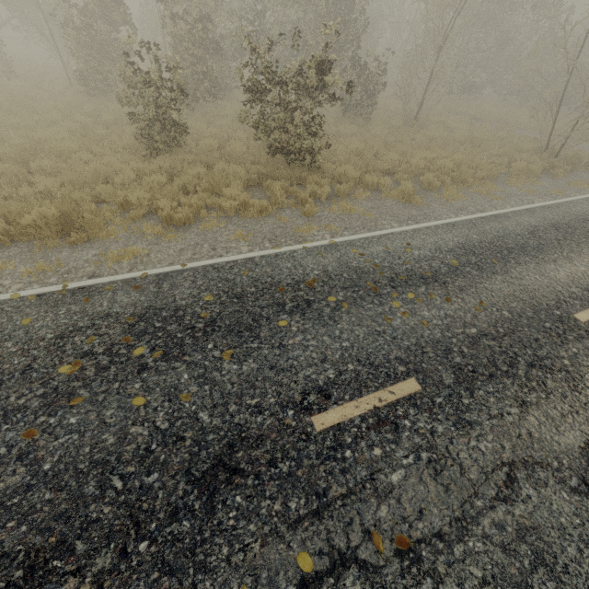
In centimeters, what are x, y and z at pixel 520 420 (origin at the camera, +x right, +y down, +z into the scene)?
(273, 152, 355)

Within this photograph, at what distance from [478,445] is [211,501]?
114 inches

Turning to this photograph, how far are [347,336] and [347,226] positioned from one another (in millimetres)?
3902

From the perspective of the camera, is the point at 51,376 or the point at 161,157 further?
the point at 161,157

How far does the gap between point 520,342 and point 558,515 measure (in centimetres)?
233

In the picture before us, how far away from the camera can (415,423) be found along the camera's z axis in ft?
11.2

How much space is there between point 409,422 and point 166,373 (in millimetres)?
2999

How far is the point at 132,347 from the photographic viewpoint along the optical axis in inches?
156

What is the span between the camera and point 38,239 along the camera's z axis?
611cm

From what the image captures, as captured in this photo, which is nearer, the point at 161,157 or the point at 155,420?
the point at 155,420

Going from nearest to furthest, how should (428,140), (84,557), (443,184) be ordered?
(84,557) < (443,184) < (428,140)

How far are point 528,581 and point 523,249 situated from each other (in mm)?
6299

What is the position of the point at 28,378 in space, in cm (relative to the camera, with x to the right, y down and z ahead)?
(-319, 101, 353)

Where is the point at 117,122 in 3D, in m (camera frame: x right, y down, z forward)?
(-7.53, -7.29, 12.52)

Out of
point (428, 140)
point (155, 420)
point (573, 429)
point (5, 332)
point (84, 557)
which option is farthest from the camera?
point (428, 140)

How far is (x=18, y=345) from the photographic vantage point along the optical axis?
3.90 meters

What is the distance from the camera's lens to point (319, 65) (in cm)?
773

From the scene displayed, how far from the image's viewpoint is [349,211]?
794 cm

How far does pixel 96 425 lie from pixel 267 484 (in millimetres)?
1940

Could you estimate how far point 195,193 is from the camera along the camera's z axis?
27.9 feet

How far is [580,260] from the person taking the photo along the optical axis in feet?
21.2

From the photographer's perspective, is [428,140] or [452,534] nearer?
[452,534]

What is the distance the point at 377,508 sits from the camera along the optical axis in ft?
9.13
